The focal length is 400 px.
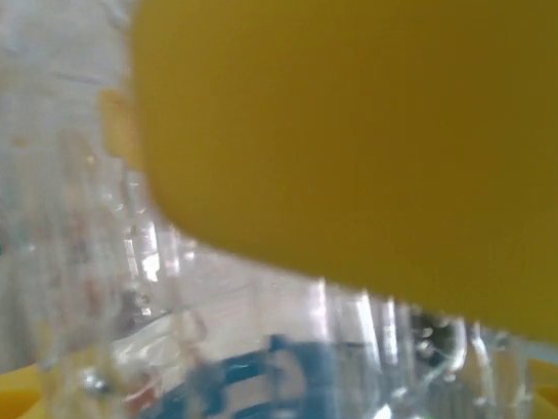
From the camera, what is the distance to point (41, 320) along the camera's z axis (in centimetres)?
23.0

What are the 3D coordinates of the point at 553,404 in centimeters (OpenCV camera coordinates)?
(4.8, 3.4, 6.9)

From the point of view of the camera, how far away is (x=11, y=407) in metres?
0.071

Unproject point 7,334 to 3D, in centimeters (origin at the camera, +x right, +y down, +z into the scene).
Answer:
(-14.7, 6.8, 21.8)

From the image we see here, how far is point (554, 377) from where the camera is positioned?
0.235 ft

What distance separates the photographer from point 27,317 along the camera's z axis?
0.226m

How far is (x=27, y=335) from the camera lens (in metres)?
0.222

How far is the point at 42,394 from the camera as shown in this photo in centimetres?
6.9

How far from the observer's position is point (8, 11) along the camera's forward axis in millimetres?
301

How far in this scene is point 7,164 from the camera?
0.255m

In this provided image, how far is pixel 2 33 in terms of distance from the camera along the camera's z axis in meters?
0.291

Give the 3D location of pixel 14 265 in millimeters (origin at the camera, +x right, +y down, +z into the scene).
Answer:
(-153, 33, 234)
